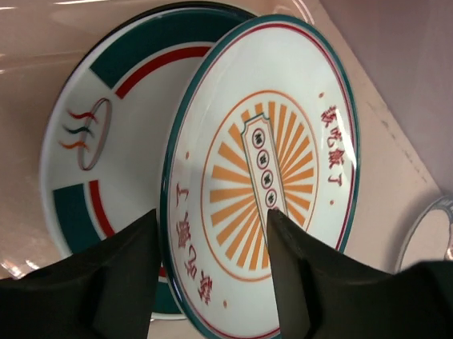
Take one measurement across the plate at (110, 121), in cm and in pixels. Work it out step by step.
True span ≈ 15.3 cm
Opposite edges: (59, 248), (181, 3)
Apparent span = sqrt((181 - 59)^2 + (248 - 3)^2) = 274 px
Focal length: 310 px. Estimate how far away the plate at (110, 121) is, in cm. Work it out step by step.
Distance = focal length * true span / apparent span = 310 * 15.3 / 274 = 17.3 cm
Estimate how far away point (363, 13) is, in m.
0.283
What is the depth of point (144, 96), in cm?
18.6
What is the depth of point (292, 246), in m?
0.096
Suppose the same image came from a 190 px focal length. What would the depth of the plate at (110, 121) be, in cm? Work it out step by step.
Distance = focal length * true span / apparent span = 190 * 15.3 / 274 = 10.6 cm
